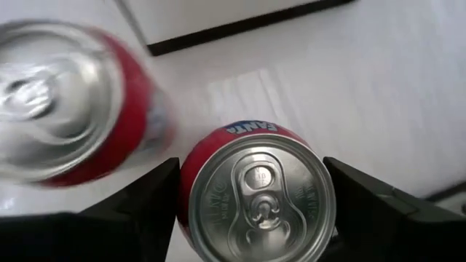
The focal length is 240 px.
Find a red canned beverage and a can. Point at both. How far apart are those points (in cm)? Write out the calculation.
Red canned beverage: at (83, 108), depth ~ 7.2 cm
Can: at (258, 208), depth ~ 8.0 cm
Gap in the image plane ~ 6.4 cm
Depth gap = 8.0 - 7.2 = 0.8 cm
Distance = sqrt(gap in the image plane**2 + depth gap**2) = sqrt(6.4**2 + 0.8**2) = 6.4 cm
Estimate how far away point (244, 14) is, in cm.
20.1
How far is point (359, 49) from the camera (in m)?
0.213
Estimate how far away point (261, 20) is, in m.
0.203
